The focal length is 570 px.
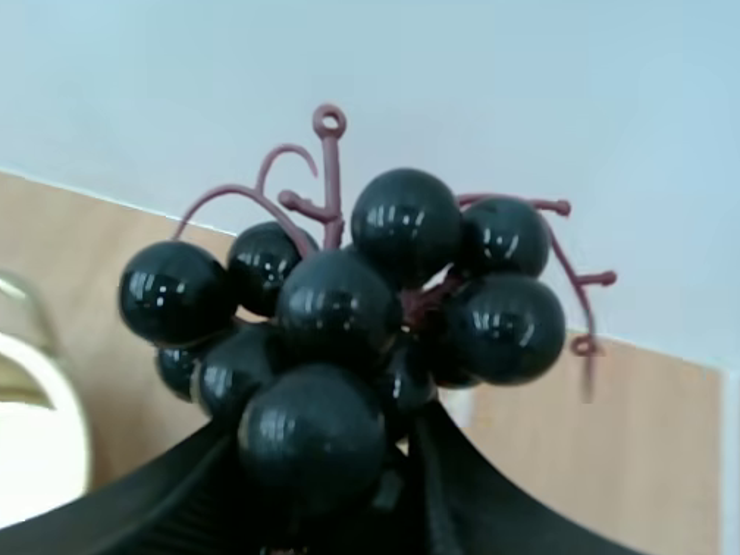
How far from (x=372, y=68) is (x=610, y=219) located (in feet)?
0.440

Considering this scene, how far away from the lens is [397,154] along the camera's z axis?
0.266 metres

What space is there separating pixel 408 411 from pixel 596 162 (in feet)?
0.563

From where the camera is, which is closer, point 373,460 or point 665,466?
point 373,460

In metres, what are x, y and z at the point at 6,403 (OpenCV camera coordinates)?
(-0.169, 0.059, 0.275)

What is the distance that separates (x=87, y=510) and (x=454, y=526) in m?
0.044

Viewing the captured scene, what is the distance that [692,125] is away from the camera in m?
0.200

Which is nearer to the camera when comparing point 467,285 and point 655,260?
point 467,285

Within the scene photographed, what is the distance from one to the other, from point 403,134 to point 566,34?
0.087 m

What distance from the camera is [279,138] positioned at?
280mm

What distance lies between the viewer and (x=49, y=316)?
0.367m

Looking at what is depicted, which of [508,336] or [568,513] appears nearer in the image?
[508,336]

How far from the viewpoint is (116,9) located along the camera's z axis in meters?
0.230

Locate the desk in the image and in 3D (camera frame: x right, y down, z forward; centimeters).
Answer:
[637, 441], at (15.6, 9.5, 32.2)

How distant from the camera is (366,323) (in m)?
0.096

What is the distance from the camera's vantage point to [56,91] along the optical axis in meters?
0.296

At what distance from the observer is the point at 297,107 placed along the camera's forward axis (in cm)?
25.5

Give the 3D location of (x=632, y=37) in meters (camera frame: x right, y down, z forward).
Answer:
(0.084, -0.077, 0.175)
